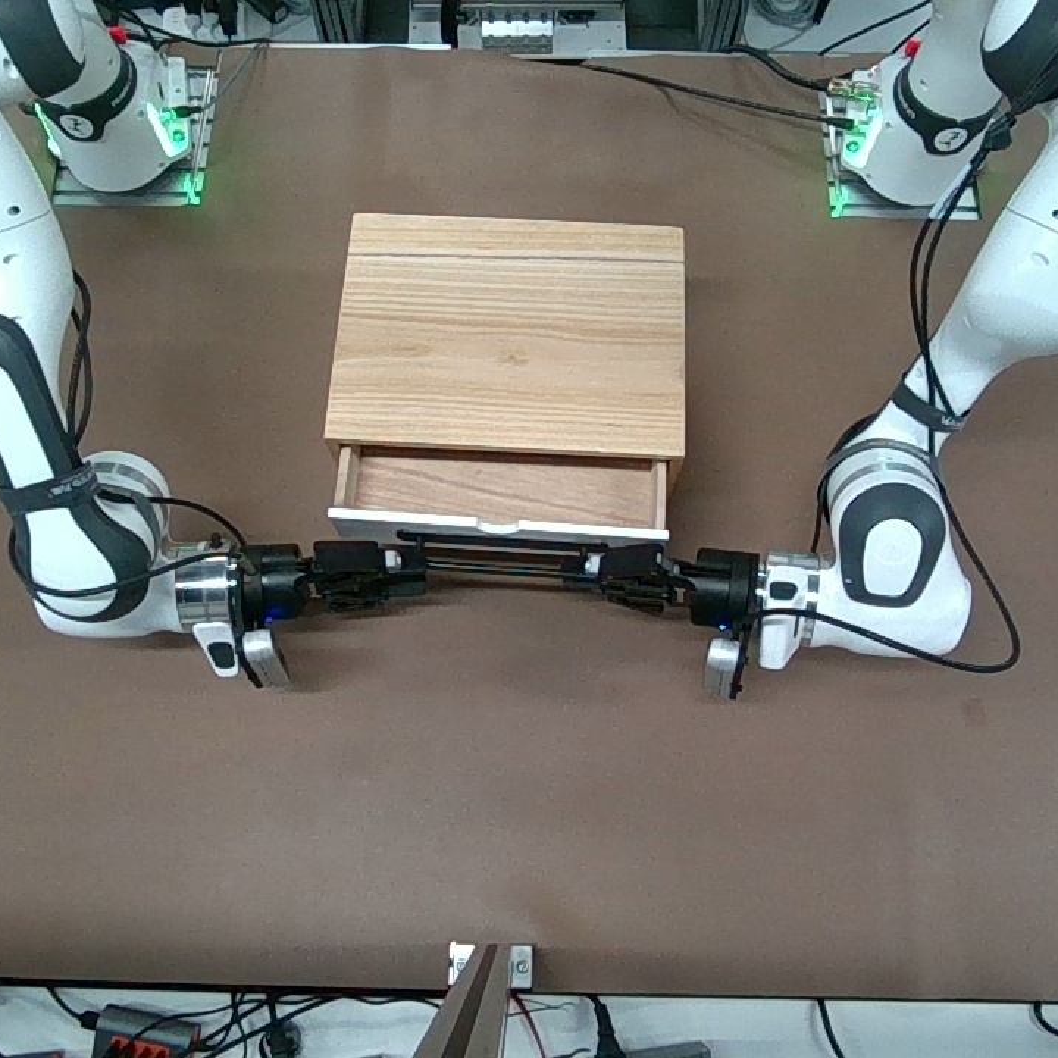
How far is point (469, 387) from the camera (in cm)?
93.7
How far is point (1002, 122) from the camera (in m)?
0.67
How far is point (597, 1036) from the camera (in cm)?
94.4
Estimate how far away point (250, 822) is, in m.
1.01
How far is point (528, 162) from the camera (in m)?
1.27
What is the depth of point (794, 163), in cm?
128.4
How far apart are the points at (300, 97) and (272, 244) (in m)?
0.24
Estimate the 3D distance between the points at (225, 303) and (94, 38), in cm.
31.9
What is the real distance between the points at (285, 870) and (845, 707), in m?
0.62
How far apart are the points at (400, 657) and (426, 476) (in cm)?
21.4
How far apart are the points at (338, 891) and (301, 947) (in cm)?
6.3
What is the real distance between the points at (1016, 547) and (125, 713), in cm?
102.5
